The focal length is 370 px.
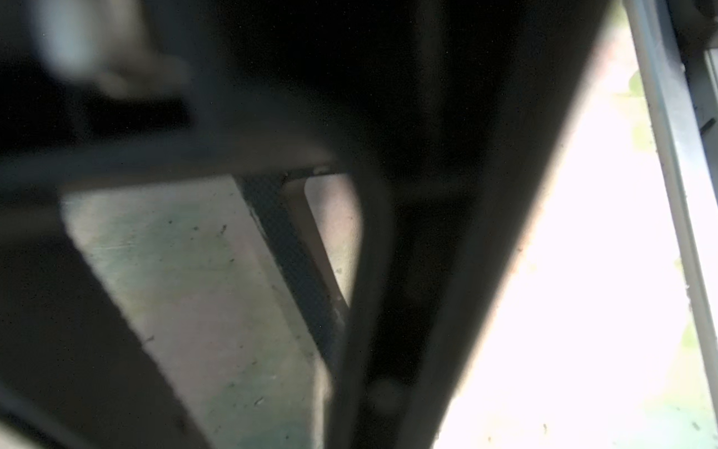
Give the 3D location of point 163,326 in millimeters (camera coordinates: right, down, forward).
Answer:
(-58, 29, 117)

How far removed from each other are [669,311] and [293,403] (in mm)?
111

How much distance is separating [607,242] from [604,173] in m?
0.022

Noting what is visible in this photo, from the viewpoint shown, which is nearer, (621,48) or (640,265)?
(640,265)

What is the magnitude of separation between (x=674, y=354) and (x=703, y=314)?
0.015 meters

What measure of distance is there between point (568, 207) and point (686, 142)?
1.75 inches

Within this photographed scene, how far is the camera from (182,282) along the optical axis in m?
0.121

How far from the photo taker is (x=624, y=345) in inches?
3.75

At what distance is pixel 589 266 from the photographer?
0.343 ft

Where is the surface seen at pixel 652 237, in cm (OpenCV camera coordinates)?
(8.9, 0.4, 10.5)

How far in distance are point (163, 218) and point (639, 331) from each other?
15.0 centimetres

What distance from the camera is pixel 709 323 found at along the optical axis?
9.4 centimetres

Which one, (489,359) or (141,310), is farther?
(141,310)

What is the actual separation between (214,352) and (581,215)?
0.117m

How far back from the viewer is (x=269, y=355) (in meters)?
0.109

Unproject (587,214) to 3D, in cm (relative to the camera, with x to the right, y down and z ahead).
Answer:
(7.1, -0.3, 11.1)

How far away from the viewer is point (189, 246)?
126mm

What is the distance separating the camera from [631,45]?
13.0 centimetres

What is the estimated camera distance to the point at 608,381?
3.64 inches

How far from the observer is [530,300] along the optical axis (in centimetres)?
10.4
